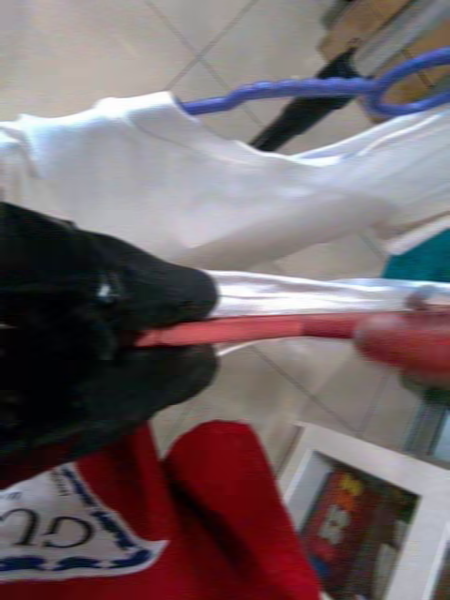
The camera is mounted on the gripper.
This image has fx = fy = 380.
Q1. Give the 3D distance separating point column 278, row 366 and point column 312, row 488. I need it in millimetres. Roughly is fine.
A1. 335

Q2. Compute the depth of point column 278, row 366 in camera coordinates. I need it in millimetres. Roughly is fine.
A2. 1119

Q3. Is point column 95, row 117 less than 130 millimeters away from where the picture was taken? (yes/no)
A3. no

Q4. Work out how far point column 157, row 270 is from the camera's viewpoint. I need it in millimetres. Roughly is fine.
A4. 69

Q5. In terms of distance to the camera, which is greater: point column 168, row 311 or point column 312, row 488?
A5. point column 312, row 488

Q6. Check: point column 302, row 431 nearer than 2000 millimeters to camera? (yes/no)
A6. yes

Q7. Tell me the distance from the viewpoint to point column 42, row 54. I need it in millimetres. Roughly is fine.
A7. 857

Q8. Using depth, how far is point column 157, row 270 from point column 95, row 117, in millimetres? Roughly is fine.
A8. 151

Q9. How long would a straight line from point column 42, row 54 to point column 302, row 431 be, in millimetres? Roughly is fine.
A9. 1147

